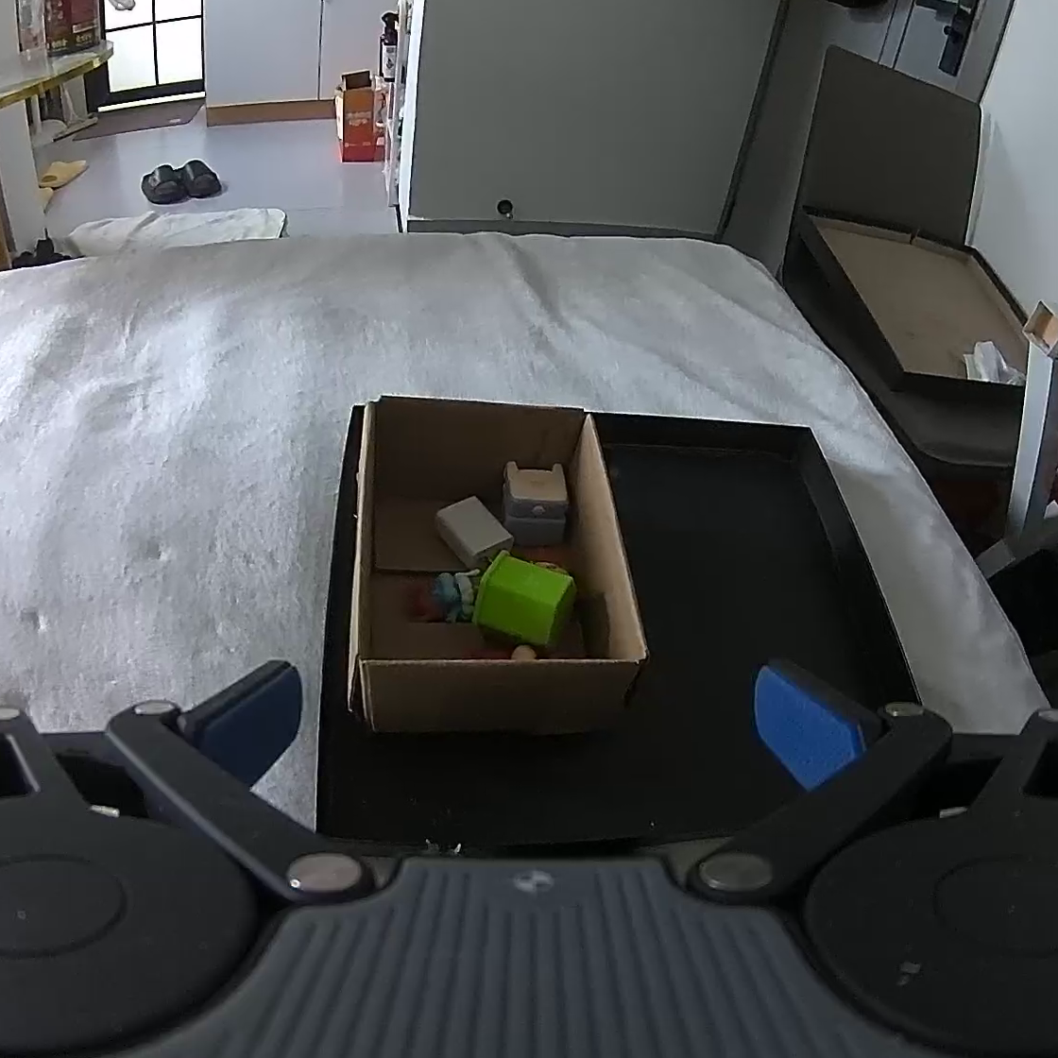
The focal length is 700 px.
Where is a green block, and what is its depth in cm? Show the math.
Pixel: (526, 601)
Opposite edges: (480, 586), (569, 617)
Apparent size = sqrt((569 - 480)**2 + (617 - 586)**2) = 94 px
Real size ~ 5.1 cm
Depth = focal length * real size / apparent size = 700 * 5.1 / 94 = 38.0 cm
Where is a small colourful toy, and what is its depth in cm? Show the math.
Pixel: (537, 503)
Opposite edges: (535, 469), (535, 544)
Apparent size = 544 - 469 = 75 px
Real size ~ 4.8 cm
Depth = focal length * real size / apparent size = 700 * 4.8 / 75 = 44.8 cm
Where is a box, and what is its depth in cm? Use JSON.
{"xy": [426, 452], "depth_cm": 44.6}
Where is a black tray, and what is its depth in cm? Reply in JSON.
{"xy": [746, 557], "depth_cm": 49.2}
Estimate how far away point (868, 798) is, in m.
0.069
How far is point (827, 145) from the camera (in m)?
0.823
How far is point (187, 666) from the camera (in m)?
0.370
